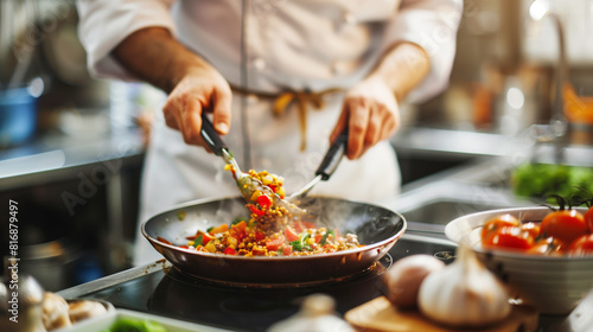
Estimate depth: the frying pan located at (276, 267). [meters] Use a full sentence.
Along the camera's viewing axis, the frying pan located at (276, 267) is 1.003 m out.

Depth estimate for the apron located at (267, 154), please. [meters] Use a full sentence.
In this image, the depth of the apron located at (267, 154) is roughly 1.540 m.

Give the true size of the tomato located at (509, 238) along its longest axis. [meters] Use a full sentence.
At its longest, the tomato located at (509, 238) measures roughly 0.048 m.

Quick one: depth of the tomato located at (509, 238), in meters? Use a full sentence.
The camera sees the tomato located at (509, 238) at a depth of 0.962 m.

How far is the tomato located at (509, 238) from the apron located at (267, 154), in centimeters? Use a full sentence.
The direct distance between the tomato located at (509, 238) and the apron located at (267, 154) works out to 63.6 cm.

